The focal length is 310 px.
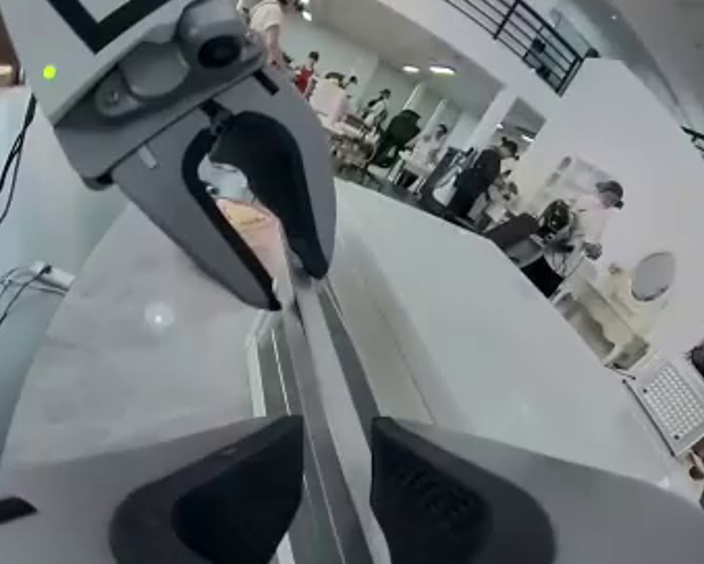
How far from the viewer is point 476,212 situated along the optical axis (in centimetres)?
427.0

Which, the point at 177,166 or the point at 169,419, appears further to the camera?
the point at 169,419

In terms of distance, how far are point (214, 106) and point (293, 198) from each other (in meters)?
0.06

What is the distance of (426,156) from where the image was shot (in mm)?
5338

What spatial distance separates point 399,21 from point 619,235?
4211 mm

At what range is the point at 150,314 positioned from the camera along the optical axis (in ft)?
1.23

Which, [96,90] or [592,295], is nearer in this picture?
[96,90]

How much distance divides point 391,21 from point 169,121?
18.301 feet

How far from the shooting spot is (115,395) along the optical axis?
0.910 feet

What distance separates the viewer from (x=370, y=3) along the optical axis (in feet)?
11.96

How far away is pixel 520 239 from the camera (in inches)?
72.28

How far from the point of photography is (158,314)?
38.4 centimetres

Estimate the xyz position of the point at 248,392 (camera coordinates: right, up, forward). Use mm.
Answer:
(-128, -139, 370)

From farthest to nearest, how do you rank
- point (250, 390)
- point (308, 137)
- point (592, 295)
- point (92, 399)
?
point (592, 295) > point (250, 390) > point (92, 399) > point (308, 137)

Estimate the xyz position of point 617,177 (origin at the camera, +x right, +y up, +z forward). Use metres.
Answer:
(3.201, 1.210, 3.014)

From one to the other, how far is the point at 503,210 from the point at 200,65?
4631 mm

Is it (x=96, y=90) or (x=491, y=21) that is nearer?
(x=96, y=90)

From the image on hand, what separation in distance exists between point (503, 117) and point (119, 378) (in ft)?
18.74

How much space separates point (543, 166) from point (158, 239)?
5106 mm

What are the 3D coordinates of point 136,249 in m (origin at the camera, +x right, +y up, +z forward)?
(-0.345, 0.048, 0.440)

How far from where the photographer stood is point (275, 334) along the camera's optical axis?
0.35 metres

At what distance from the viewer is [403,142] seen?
12.364 ft

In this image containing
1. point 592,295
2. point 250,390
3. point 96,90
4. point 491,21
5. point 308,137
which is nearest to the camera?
point 96,90
